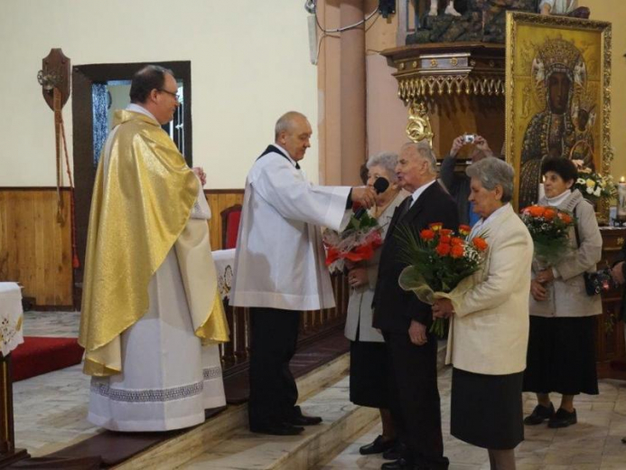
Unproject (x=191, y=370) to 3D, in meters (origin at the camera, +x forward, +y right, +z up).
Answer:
(4.29, -0.53, -0.58)

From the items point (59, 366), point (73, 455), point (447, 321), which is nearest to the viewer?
point (73, 455)

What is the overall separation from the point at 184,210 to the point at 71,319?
4.96 m

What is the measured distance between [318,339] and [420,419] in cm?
269

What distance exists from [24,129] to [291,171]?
5.84 metres

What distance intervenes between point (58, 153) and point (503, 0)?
442 cm

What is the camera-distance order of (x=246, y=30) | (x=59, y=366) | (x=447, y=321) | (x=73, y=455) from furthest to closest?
1. (x=246, y=30)
2. (x=59, y=366)
3. (x=447, y=321)
4. (x=73, y=455)

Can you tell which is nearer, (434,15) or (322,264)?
(322,264)

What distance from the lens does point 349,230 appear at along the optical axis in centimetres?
471

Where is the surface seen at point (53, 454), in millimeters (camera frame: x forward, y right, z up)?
(3999, -1044, -882)

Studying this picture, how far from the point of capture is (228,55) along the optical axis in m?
9.24

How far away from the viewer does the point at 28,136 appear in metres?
9.75

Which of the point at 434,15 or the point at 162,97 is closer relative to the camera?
the point at 162,97

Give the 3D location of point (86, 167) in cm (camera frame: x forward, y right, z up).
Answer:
(964, -220, 65)

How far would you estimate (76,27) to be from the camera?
964 centimetres

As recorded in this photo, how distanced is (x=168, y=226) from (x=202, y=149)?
518 centimetres

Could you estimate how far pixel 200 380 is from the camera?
435 cm

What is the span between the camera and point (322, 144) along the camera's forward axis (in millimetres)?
8743

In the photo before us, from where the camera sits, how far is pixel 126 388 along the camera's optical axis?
4.22 metres

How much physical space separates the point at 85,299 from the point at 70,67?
586cm

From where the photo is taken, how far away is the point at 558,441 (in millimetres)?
5370

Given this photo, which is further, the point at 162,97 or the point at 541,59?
the point at 541,59

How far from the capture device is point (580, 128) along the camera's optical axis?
764 centimetres
